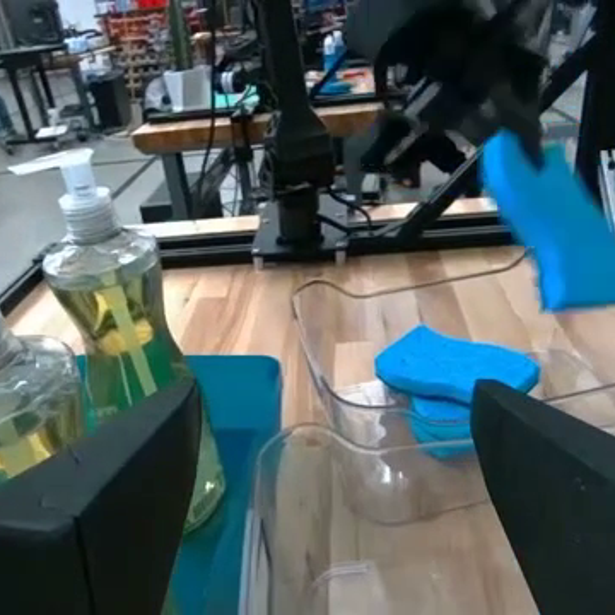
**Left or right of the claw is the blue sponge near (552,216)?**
right

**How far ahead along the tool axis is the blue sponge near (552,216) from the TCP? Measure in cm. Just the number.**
22.2

